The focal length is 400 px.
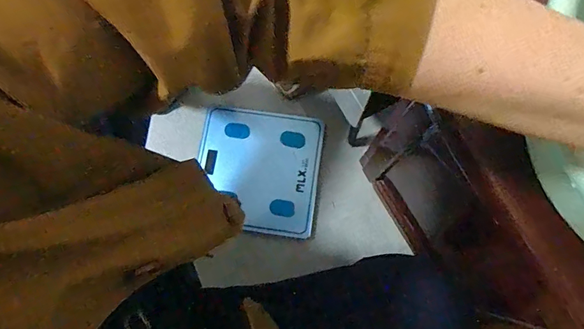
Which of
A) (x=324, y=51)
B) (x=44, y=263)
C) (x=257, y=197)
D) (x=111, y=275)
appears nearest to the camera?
(x=44, y=263)

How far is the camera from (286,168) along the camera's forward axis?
0.91m

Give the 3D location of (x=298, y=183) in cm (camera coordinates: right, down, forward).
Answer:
(1.5, 4.2, 89.6)

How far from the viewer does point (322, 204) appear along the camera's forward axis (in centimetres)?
90.7

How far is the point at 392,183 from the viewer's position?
2.566 feet

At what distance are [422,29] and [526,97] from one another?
0.06 metres

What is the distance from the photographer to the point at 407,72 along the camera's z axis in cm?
20.6

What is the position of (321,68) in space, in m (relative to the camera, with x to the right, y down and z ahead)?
(0.016, -0.052, 0.218)

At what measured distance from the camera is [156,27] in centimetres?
16.6

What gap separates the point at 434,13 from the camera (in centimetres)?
19.1

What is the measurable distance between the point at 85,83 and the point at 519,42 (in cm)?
19.5

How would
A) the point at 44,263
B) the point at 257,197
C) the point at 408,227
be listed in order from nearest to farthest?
the point at 44,263 < the point at 408,227 < the point at 257,197

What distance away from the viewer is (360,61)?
20.6cm

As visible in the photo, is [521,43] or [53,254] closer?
[53,254]

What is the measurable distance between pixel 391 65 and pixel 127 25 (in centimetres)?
12.5

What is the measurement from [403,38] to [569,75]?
76 mm

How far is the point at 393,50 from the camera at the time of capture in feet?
0.65

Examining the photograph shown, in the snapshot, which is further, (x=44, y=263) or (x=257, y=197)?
(x=257, y=197)

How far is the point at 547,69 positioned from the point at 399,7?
0.07 m

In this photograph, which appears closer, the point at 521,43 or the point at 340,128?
the point at 521,43

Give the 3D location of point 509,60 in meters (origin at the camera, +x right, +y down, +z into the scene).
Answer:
(0.102, -0.049, 0.188)

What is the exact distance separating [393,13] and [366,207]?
73.1 cm

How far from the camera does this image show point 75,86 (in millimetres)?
166
